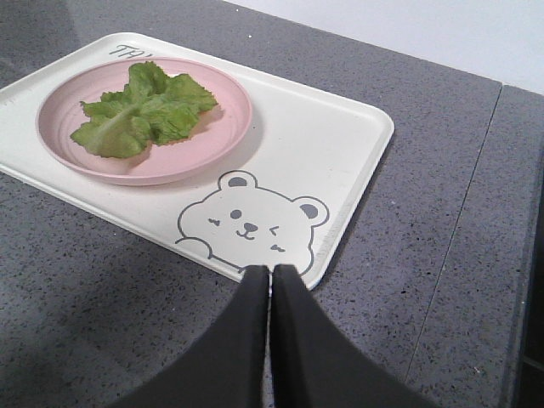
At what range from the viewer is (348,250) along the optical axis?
0.33 m

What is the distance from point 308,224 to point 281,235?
0.03 metres

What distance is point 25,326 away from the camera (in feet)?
0.89

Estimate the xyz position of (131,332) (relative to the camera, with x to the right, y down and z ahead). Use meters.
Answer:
(-0.091, 0.093, 0.271)

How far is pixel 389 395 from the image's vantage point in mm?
61

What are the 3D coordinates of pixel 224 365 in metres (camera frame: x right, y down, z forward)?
(-0.008, 0.029, 0.069)

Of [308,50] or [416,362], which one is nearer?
[416,362]

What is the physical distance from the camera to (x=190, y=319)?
0.921ft

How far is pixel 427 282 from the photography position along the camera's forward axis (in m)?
0.32

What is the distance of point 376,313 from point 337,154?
169mm

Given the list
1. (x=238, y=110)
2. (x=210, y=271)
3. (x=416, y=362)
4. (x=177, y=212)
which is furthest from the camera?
(x=238, y=110)

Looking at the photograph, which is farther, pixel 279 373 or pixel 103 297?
pixel 103 297

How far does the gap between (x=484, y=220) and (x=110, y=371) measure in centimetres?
31.3

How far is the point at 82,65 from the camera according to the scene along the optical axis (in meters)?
0.50

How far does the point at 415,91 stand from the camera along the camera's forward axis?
0.51 metres

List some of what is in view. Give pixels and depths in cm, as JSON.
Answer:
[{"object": "leaf", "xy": [139, 110], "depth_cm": 40.2}]

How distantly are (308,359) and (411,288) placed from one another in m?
0.26

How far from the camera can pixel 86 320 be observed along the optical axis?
275 mm
